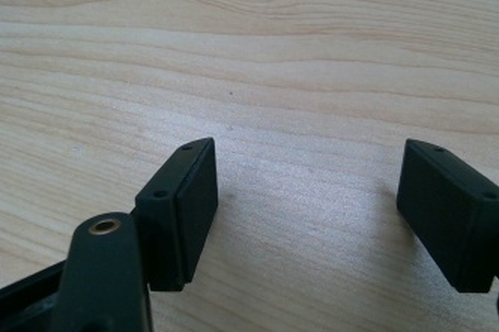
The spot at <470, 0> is 0 millimetres above the table.
